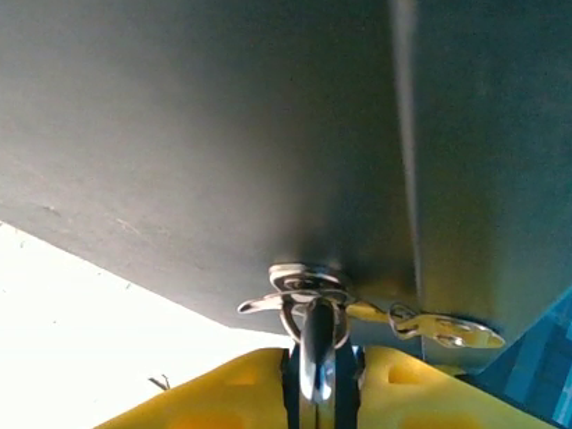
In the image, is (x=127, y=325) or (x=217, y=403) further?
(x=127, y=325)

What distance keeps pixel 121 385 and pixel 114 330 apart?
1.17 inches

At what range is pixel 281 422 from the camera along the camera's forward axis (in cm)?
6.9

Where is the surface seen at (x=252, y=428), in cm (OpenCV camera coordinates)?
(-0.4, 2.6, 6.7)

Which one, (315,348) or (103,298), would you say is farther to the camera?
(103,298)

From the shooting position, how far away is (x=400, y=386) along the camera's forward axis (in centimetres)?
7.6

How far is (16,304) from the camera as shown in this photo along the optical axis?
0.465 feet

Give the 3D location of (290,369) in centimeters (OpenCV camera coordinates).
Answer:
(0.1, 2.3, 8.3)

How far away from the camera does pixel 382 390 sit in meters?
0.075

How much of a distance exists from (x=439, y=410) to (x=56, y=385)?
0.447 ft

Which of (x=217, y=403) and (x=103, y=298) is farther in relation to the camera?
(x=103, y=298)

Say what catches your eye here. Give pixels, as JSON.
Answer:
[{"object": "hasp", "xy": [305, 280]}]

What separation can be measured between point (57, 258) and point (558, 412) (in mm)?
642

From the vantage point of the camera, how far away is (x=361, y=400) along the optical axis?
0.075 metres

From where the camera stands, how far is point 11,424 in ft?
0.522

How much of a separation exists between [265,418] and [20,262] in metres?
0.094

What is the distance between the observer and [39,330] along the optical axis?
0.503ft

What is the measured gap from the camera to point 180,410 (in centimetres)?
7.2
